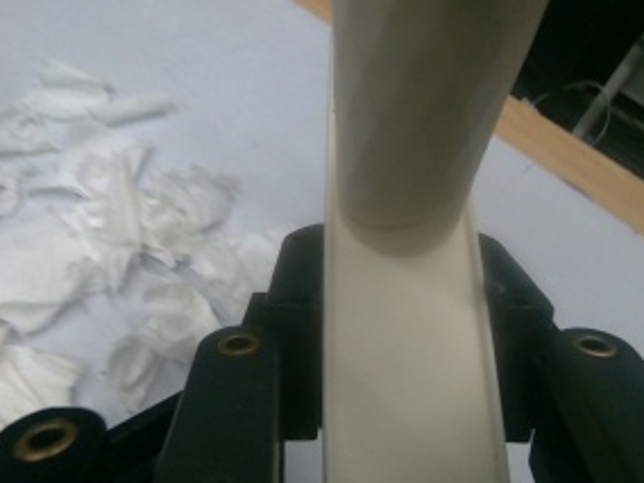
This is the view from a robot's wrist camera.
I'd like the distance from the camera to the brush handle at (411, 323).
around 8.2 cm

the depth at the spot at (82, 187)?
around 25.3 cm

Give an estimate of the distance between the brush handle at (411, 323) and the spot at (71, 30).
around 35.0 cm

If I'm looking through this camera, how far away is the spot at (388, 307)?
around 8.4 cm

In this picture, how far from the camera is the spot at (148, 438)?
around 6.9 cm

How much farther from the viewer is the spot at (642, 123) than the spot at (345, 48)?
around 129.5 cm

